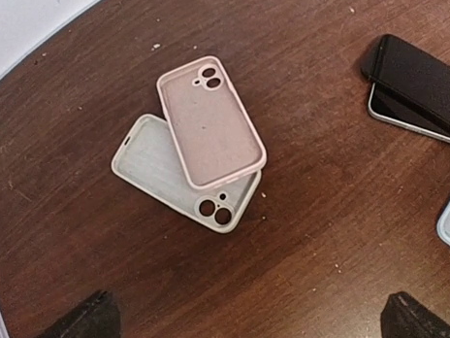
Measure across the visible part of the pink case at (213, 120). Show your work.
Actual span ≈ 7.6 cm
Opposite edges: (173, 137), (244, 108)
Apparent span = √((244 − 173)² + (137 − 108)²) = 77 px
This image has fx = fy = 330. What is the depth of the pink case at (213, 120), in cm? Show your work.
Depth = focal length × actual span ÷ apparent span = 330 × 7.6 ÷ 77 = 32.6 cm
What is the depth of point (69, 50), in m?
0.430
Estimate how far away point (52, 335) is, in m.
0.062
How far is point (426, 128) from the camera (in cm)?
28.9
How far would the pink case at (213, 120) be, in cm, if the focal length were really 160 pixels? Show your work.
Depth = focal length × actual span ÷ apparent span = 160 × 7.6 ÷ 77 = 15.8 cm
